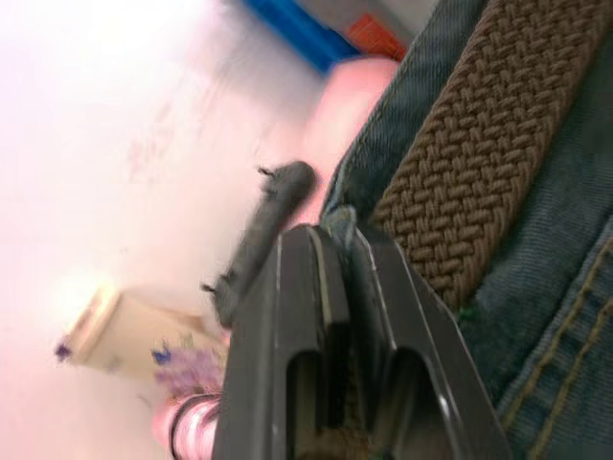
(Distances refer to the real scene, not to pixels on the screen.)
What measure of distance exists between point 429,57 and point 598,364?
8.7 centimetres

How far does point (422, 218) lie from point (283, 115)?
50.2cm

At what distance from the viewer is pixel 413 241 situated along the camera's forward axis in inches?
3.57

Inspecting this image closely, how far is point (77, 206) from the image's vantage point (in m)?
0.470

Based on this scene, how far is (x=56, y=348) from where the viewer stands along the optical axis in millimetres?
431

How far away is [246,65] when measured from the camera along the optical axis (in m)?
0.552

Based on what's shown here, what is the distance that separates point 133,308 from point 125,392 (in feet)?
0.404

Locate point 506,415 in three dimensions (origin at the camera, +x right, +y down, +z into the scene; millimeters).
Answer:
(41, 38, 77)

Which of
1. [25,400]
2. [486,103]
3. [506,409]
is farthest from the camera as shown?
[25,400]

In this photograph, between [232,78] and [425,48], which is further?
[232,78]

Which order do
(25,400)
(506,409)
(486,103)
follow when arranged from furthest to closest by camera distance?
1. (25,400)
2. (486,103)
3. (506,409)

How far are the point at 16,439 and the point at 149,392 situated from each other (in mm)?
140

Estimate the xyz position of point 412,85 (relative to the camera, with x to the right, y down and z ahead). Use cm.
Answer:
(3.0, -4.0, 10.6)

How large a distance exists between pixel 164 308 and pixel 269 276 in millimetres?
464

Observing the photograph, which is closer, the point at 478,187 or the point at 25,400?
the point at 478,187

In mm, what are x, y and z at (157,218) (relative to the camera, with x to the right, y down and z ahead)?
(-197, -15, 500)

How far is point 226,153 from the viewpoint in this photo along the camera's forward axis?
0.537 metres

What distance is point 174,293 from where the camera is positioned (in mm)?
493

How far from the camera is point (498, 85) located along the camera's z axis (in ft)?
0.335

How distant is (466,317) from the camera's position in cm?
8.9

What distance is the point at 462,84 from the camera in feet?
0.342

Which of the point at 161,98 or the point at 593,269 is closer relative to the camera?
the point at 593,269

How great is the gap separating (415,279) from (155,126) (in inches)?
20.38
